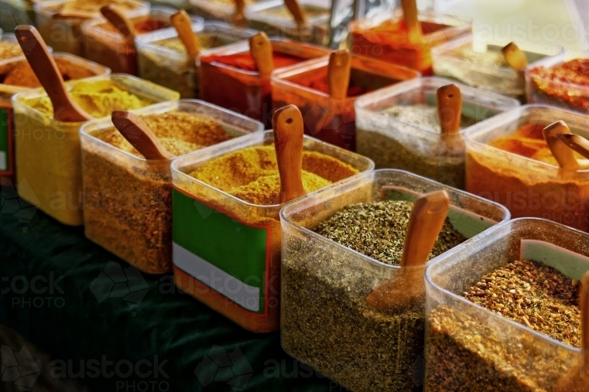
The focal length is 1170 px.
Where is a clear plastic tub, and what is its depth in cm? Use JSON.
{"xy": [347, 286], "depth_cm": 103.5}
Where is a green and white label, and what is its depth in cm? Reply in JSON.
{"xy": [220, 252], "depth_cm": 115.4}
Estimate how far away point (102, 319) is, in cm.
125.7
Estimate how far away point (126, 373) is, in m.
1.24
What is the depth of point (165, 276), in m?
1.27
